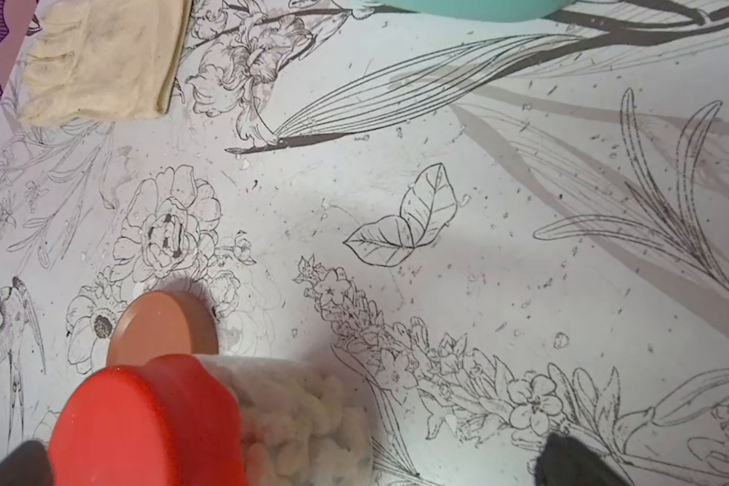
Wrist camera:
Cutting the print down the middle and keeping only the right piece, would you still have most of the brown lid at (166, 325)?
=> no
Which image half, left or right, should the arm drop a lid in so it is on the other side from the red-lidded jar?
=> right
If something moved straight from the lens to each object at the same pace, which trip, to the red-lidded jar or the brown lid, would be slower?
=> the brown lid
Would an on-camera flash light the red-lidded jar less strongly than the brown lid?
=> no
